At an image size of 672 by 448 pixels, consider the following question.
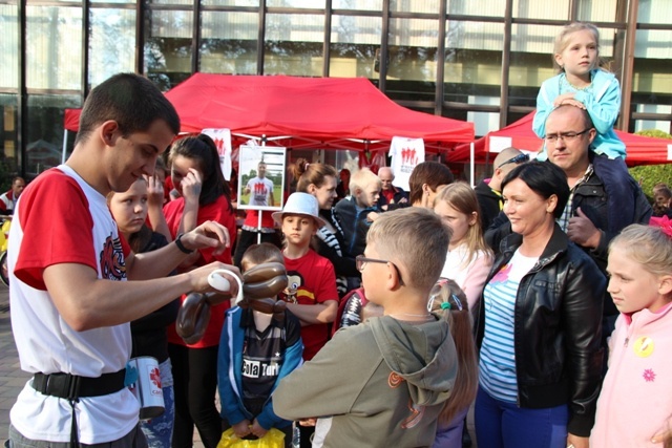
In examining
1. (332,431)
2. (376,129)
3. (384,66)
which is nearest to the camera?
(332,431)

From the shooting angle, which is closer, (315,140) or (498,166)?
(498,166)

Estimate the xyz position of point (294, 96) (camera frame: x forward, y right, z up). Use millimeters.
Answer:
(8898, -633, 1954)

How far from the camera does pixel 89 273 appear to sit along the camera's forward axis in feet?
5.08

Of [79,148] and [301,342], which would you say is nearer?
[79,148]

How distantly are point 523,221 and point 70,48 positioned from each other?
13459 millimetres

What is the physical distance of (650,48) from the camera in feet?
44.3

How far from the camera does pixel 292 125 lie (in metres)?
8.00

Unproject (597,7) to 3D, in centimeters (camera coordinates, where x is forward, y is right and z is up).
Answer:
(1347, 605, 499)

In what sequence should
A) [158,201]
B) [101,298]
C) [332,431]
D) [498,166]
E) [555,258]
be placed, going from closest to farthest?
[101,298] < [332,431] < [555,258] < [158,201] < [498,166]

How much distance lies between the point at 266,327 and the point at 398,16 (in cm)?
1139

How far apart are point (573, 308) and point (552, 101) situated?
1249 millimetres

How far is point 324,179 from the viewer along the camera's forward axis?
4906 millimetres

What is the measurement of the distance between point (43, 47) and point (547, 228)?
13.9 meters

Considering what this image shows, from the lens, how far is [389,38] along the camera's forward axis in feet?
43.4

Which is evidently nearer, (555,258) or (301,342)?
(555,258)

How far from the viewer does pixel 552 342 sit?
258 centimetres

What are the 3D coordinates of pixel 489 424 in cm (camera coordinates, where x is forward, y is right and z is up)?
(279, 73, -96)

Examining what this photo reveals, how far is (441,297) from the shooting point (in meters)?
2.54

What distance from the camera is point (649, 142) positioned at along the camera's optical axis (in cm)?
946

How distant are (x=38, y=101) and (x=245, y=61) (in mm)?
4935

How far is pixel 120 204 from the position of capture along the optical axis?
2805mm

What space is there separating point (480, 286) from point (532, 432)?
2.67ft
